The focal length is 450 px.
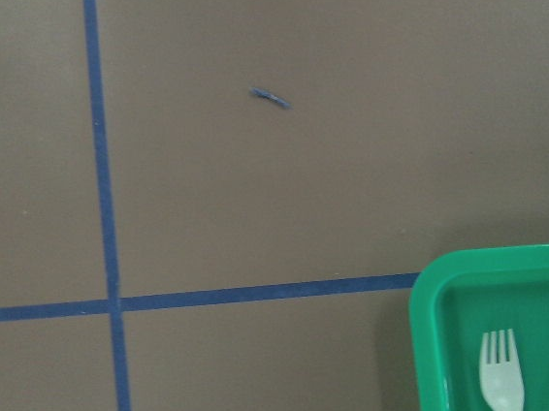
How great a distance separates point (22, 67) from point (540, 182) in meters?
0.418

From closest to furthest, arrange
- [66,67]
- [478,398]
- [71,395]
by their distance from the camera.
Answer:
[478,398]
[71,395]
[66,67]

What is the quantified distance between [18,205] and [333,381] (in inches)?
11.26

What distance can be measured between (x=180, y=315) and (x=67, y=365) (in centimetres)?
10.1

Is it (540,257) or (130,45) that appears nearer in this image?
(540,257)

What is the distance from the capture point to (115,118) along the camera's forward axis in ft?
1.200

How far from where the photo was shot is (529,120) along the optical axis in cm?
32.2

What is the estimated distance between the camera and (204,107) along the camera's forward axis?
356 millimetres

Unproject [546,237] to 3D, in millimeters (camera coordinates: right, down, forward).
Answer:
(191, 23, 314)

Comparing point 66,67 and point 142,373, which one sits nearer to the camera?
point 142,373

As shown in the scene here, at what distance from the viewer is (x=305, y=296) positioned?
1.095 feet

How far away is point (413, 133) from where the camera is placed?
332 mm

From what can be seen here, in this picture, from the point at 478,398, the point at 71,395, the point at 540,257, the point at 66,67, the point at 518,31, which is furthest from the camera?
the point at 66,67

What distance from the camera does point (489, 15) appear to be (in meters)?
0.331

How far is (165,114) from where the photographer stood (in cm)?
36.0

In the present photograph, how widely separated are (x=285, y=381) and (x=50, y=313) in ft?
0.632

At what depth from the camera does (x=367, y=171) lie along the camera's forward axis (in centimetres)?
33.5

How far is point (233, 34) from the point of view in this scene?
1.171ft

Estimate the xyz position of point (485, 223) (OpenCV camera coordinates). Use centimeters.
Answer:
(15.0, 1.3, 32.0)

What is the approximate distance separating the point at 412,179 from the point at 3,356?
350 mm

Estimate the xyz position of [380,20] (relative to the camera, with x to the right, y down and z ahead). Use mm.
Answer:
(81, -140, 342)

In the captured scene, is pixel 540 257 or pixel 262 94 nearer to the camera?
pixel 540 257

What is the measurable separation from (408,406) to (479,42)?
0.883 feet
